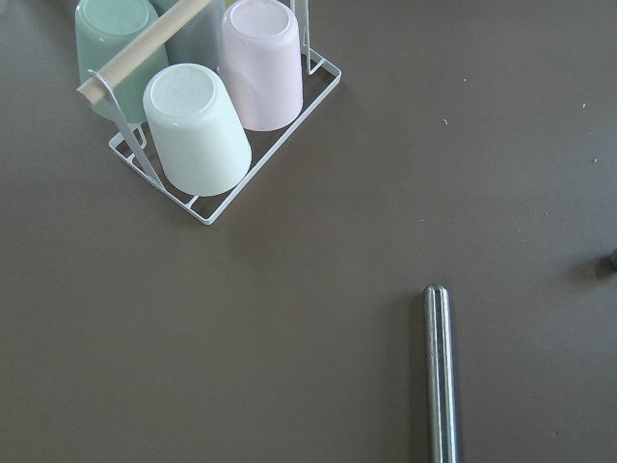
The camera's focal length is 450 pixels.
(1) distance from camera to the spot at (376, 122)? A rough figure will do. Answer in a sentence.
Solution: It's roughly 20 inches from the lens.
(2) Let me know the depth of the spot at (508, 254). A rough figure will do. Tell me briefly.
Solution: Looks like 18 inches.
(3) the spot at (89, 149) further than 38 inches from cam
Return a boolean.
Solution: false
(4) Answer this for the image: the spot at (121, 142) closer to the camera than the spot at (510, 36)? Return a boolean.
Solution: true
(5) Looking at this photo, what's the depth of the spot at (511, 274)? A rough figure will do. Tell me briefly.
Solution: Approximately 18 inches.
